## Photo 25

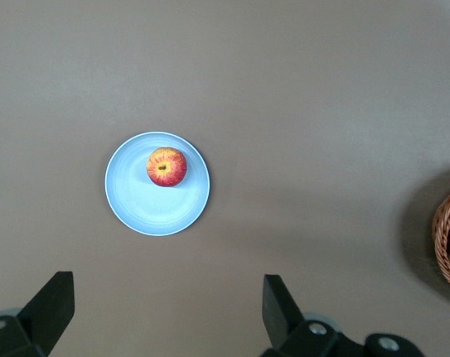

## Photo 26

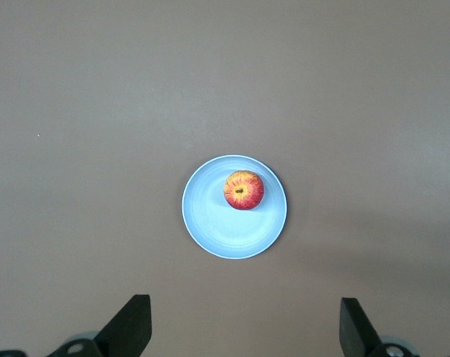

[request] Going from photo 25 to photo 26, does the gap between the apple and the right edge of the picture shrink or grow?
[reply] shrink
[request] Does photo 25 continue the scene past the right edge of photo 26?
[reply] yes
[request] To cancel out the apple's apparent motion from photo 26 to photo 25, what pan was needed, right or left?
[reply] left
